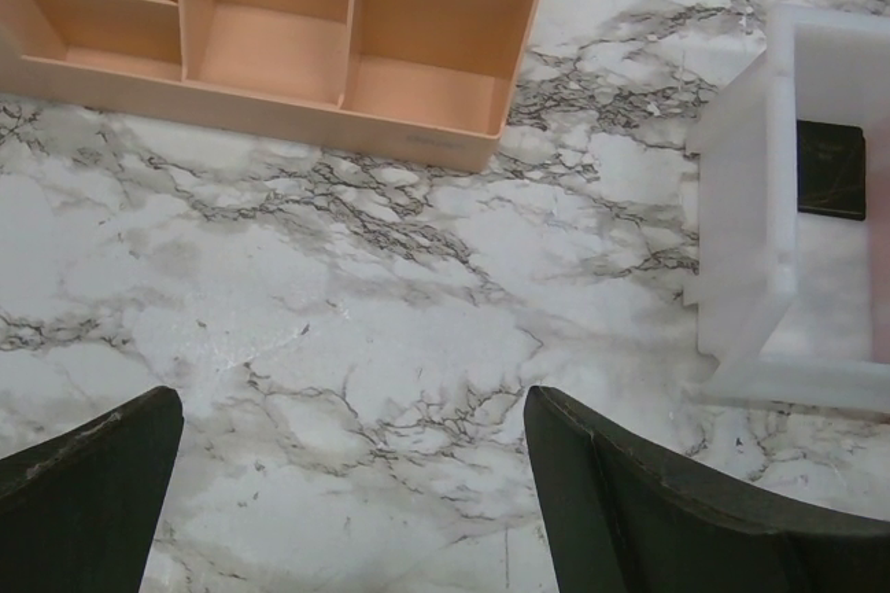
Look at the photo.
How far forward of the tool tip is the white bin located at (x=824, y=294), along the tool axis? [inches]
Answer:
roughly 5.7 in
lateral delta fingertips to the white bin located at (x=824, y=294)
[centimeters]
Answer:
25.7 cm to the right
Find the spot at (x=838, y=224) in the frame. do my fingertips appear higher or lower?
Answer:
lower
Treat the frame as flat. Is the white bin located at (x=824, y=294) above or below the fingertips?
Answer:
above
